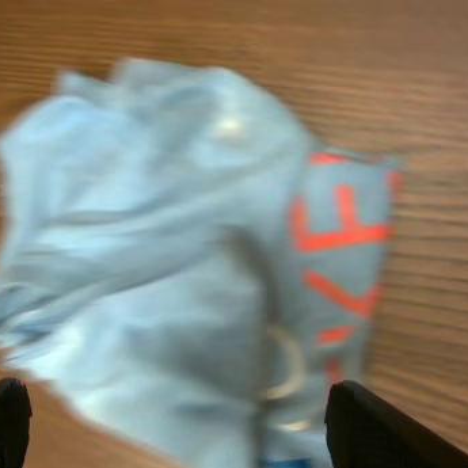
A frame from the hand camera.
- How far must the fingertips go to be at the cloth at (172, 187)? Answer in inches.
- 6.5 in
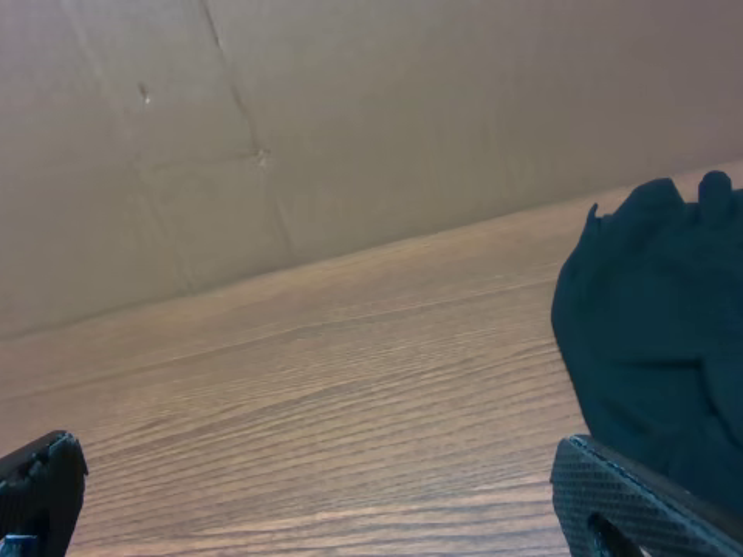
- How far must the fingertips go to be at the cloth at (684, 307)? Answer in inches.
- 14.9 in
